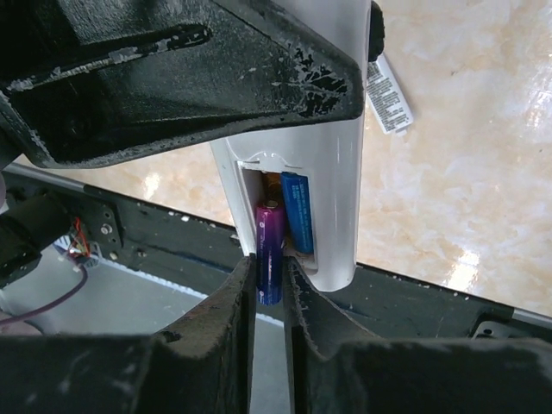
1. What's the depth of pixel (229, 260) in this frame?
0.428 m
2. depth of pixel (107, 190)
0.447 m
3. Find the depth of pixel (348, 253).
0.138 m
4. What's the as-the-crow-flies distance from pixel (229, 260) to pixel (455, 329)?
0.245 m
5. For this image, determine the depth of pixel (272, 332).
0.467 m
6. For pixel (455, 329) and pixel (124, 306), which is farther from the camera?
pixel (124, 306)
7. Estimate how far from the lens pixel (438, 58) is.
0.244 m
